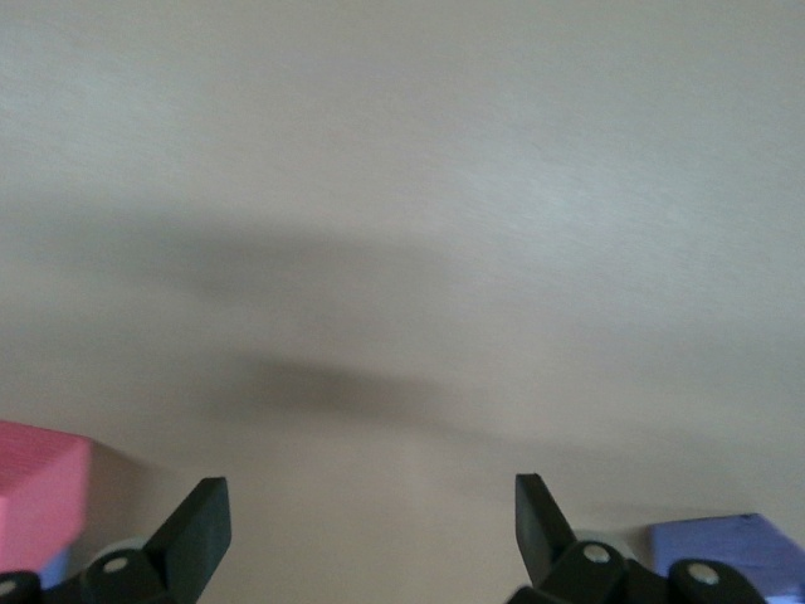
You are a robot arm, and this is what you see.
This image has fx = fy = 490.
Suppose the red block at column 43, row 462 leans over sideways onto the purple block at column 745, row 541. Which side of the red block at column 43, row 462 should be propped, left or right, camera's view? right
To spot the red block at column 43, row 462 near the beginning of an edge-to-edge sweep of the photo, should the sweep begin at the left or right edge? left
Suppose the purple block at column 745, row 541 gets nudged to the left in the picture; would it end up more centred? yes
